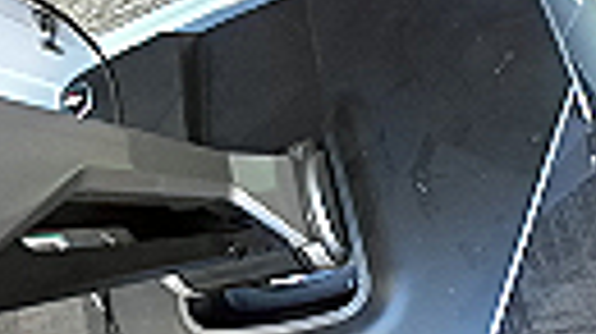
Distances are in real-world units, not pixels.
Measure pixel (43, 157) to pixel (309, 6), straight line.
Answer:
About 40 cm, straight-line.
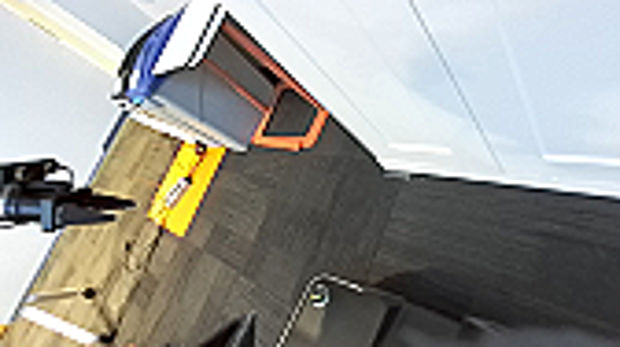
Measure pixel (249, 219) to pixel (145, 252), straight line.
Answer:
About 96 cm, straight-line.
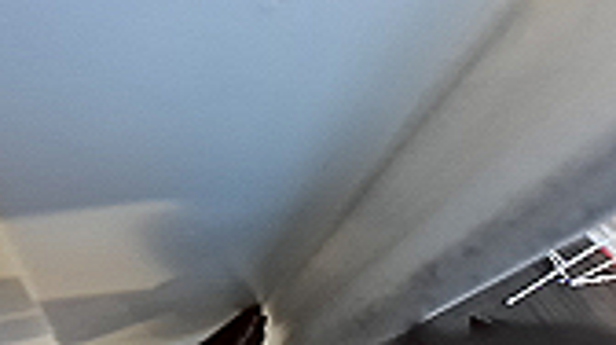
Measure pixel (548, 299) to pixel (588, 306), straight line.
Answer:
About 27 cm, straight-line.
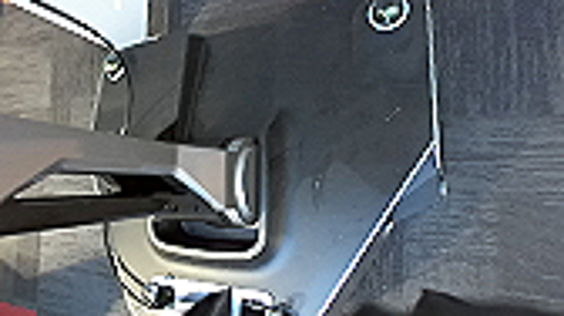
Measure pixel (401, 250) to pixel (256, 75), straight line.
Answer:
About 48 cm, straight-line.
